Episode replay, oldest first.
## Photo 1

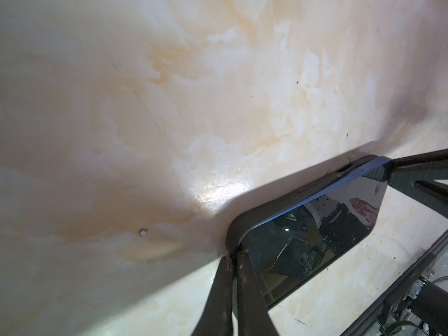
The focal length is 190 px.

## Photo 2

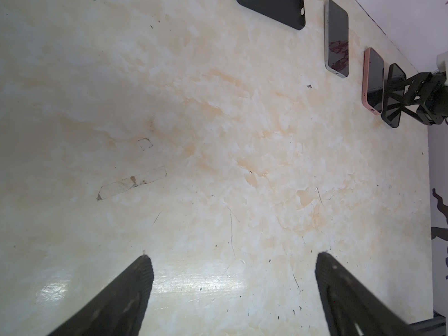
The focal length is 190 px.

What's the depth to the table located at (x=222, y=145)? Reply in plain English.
About 0.255 metres from the camera.
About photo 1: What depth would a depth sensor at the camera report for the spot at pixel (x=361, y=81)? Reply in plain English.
I'd say 0.119 metres.
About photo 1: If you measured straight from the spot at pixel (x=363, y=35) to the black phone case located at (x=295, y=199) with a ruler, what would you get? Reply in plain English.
Best guess: 0.102 metres.
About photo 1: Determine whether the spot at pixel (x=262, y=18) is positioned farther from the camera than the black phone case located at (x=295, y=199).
No.
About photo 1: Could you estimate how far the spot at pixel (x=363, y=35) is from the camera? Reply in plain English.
I'd say 0.107 metres.
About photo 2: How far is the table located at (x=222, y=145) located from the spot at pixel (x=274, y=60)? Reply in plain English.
Roughly 0.173 metres.
